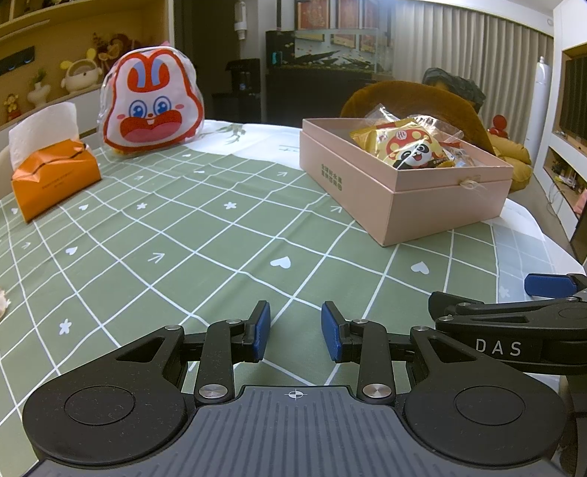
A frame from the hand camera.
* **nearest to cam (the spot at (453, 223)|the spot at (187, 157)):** spot at (453, 223)
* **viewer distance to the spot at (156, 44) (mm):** 1094
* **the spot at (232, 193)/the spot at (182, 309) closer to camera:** spot at (182, 309)
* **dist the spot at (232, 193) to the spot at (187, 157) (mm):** 179
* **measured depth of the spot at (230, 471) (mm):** 36
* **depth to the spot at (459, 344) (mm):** 76
